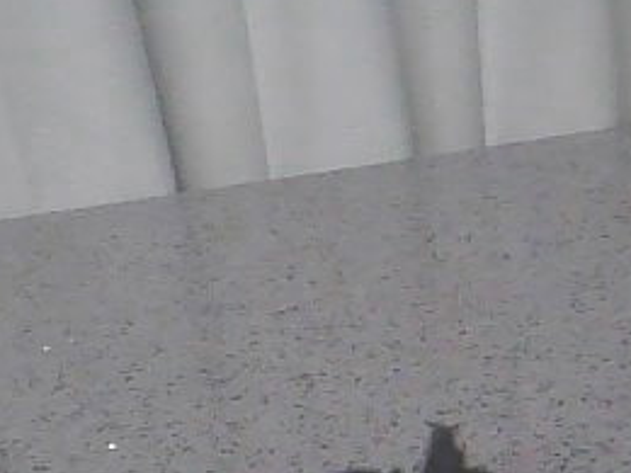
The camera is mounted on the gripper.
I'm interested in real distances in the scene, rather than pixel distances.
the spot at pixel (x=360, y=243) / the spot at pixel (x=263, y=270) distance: 0.05 meters.
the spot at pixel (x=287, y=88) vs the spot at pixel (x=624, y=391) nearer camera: The spot at pixel (x=624, y=391).
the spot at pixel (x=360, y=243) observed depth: 0.63 meters.
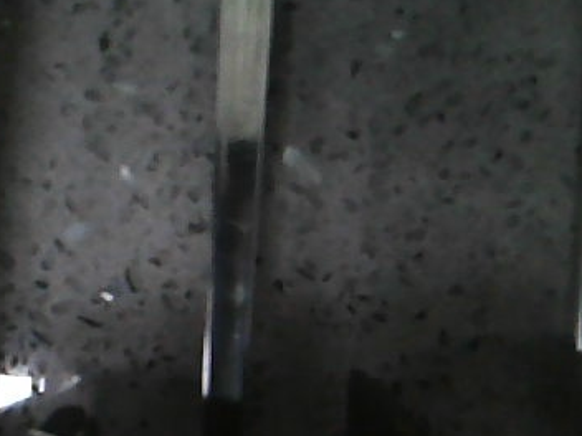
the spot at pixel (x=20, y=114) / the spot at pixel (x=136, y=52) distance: 0.02 meters.
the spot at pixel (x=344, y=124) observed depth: 0.13 meters.
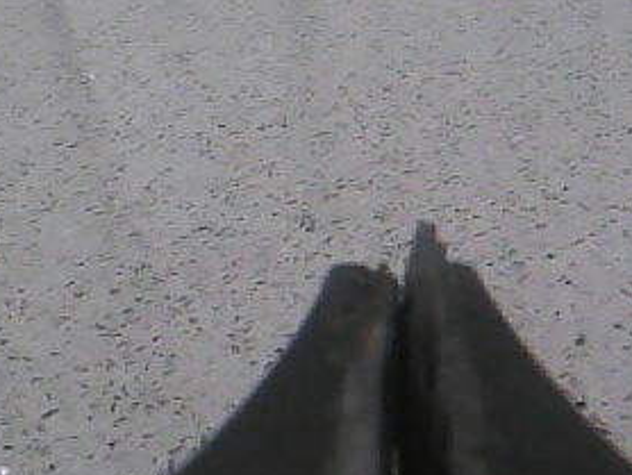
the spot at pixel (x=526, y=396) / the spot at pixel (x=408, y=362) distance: 0.02 meters.
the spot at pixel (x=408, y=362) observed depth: 0.11 meters.
